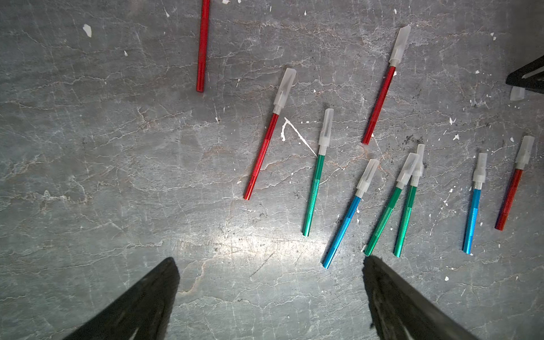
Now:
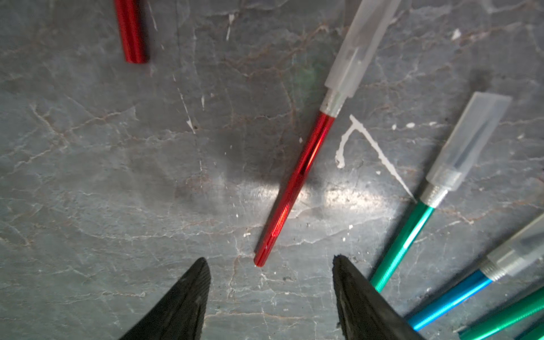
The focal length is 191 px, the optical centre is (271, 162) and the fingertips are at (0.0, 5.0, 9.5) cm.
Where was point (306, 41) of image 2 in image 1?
[265, 89]
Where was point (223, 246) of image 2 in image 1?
[225, 192]
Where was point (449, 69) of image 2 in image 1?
[315, 102]
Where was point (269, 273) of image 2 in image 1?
[251, 211]
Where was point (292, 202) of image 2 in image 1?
[263, 156]
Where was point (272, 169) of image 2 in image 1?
[253, 142]
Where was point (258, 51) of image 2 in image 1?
[248, 91]
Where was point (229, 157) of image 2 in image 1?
[233, 135]
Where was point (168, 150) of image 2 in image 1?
[203, 131]
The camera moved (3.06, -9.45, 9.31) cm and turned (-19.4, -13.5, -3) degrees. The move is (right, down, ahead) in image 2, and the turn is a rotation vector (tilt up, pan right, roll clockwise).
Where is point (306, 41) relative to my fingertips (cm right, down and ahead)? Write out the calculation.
Same point in image 1: (265, 89)
Lens distortion: small, but non-square pixels can throw off triangulation
Depth ~ 7.6 cm
Right of the camera ~ 1.4 cm
Down from the camera ~ -4.5 cm
Offset = (right, down, depth) - fingertips = (1.4, -4.5, 7.6) - (0.0, 5.0, 9.5) = (1.4, -9.5, -1.9) cm
Is that point where the fingertips would close? no
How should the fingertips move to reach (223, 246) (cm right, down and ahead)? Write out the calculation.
Same point in image 1: (225, 192)
Lens distortion: small
With the camera's turn undone = (225, 192) rotated by (19.4, 13.5, 3) degrees = (271, 125)
Shift in y = 125 - 246 = -121 px
Pixels from centre = 125 - 162 = -37 px
Depth = (focal length * move down - pixels from centre * move ahead) / shift = (191 * (-9.45) - (-37) * 9.31) / (-121) = (-1804.95 - (-344.47)) / (-121) = -1460.48 / (-121) = 12.1 cm
Right of the camera ~ -3.0 cm
Down from the camera ~ 5.0 cm
Offset = (right, down, depth) - fingertips = (-3.0, 5.0, 12.1) - (0.0, 5.0, 9.5) = (-3.0, 0.0, 2.6) cm
Is that point where the fingertips would close? no
